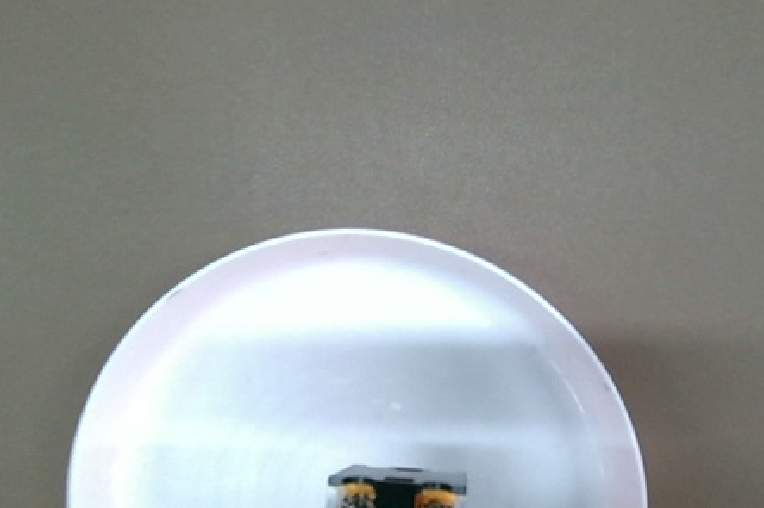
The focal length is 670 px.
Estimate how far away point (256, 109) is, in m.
0.218
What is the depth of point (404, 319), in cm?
21.4
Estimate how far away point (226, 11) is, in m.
0.214
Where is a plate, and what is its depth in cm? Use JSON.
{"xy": [321, 352], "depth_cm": 21.7}
